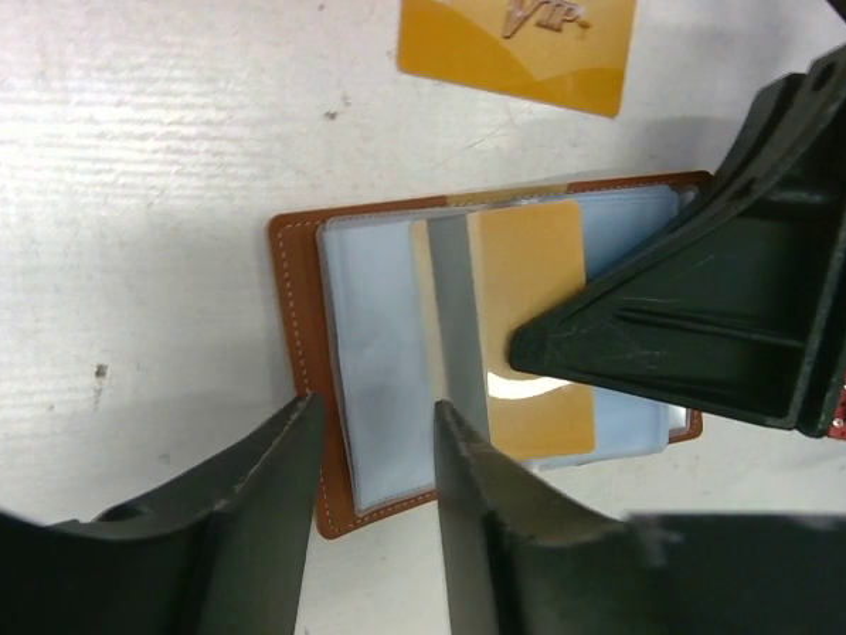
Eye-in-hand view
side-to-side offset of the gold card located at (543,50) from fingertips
0.052 m right.
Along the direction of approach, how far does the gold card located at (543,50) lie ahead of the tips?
0.110 m.
